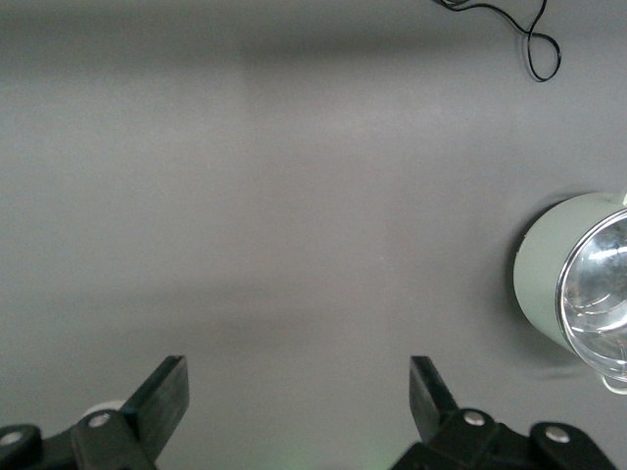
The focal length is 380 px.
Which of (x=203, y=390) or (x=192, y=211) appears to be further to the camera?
(x=203, y=390)

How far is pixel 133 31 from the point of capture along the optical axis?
1.828ft

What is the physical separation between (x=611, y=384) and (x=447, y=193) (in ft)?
1.395

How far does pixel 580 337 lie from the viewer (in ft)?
1.752

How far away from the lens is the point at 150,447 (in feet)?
0.406

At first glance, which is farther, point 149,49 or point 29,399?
point 29,399

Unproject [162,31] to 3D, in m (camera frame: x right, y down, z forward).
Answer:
(-0.228, -0.304, 0.557)

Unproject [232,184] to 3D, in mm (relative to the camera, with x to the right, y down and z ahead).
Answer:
(-131, -82, 597)

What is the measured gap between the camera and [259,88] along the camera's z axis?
572 mm

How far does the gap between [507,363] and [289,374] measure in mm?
379

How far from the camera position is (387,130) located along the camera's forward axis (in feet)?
1.914

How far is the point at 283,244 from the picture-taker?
614 mm

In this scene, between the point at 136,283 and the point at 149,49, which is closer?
the point at 149,49

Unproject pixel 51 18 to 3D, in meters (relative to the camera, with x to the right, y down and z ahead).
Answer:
(-0.389, -0.322, 0.554)

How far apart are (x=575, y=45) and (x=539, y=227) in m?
0.277

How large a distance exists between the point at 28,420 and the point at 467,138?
890 millimetres

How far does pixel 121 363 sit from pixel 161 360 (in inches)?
2.73

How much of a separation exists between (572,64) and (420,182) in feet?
0.934

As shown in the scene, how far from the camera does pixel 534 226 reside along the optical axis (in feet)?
1.925

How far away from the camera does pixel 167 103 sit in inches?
22.65

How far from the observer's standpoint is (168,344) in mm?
644
